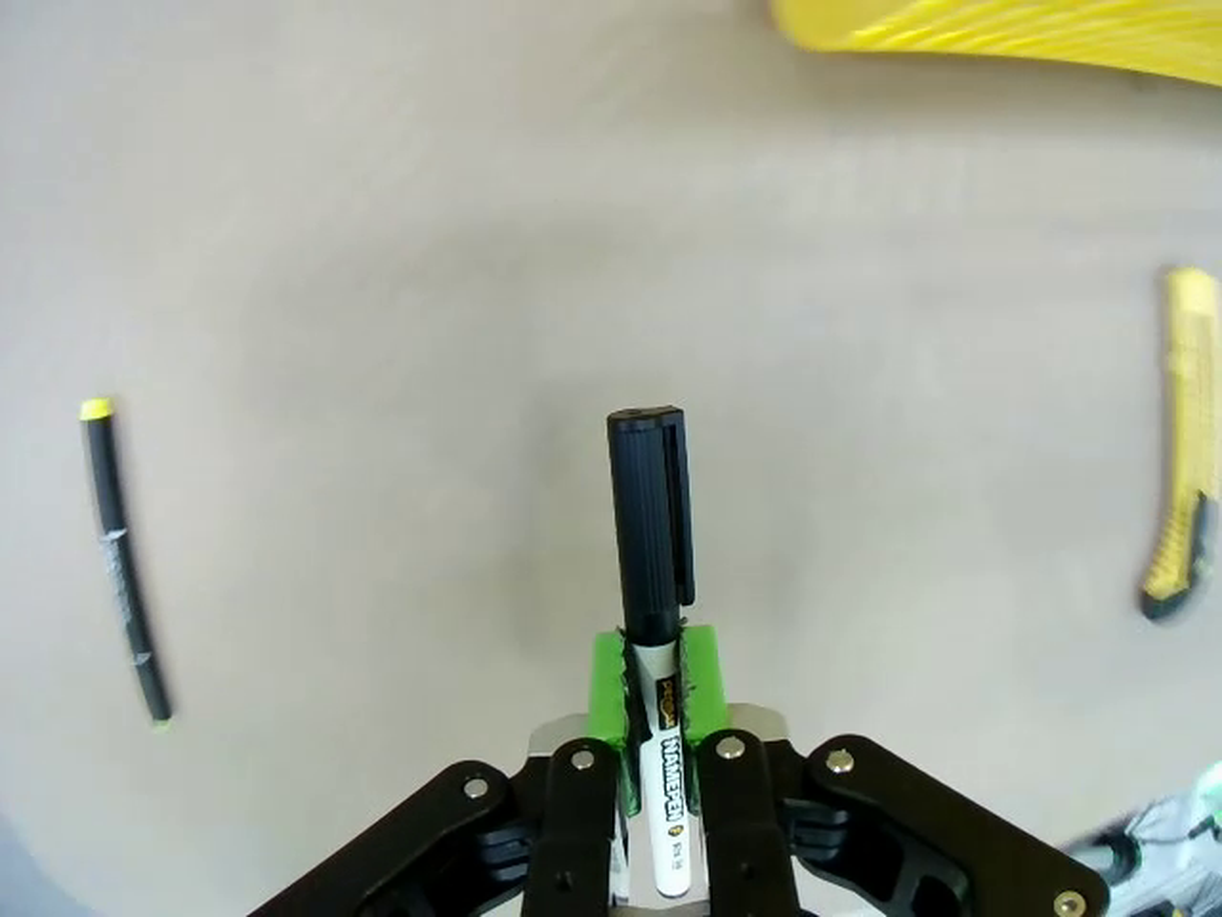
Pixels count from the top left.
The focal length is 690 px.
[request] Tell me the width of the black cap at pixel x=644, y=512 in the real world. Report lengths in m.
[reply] 0.014 m.
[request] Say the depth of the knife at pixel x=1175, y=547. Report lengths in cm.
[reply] 20.7 cm.
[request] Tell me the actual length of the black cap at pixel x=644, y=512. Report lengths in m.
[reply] 0.047 m.
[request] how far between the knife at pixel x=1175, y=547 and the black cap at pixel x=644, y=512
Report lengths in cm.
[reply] 23.3 cm.
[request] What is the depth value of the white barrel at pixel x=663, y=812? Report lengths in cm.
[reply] 14.6 cm.
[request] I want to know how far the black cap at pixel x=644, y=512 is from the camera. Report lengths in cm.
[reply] 13.1 cm.
